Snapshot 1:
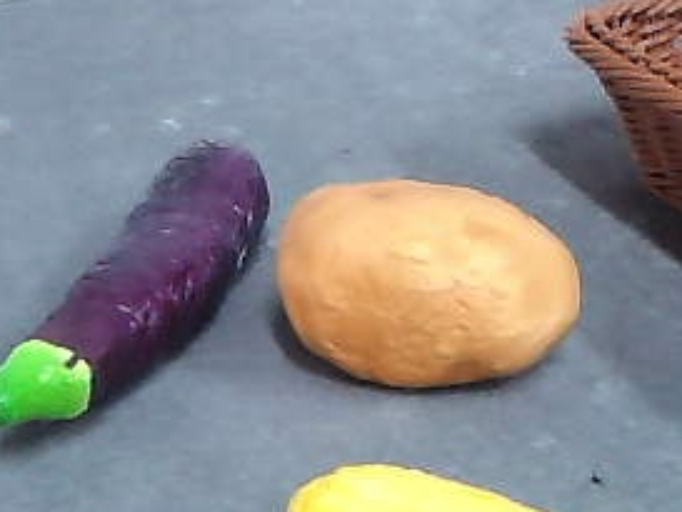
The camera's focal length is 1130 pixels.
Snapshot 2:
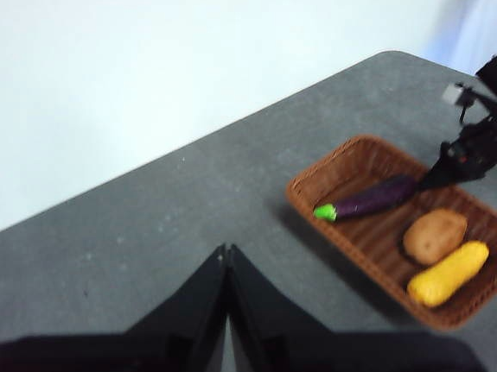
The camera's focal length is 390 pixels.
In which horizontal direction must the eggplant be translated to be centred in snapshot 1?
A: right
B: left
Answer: A
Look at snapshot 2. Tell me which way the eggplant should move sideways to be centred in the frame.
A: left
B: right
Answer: A
